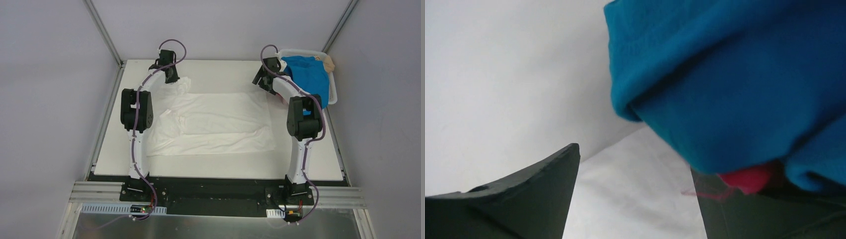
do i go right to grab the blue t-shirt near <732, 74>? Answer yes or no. Yes
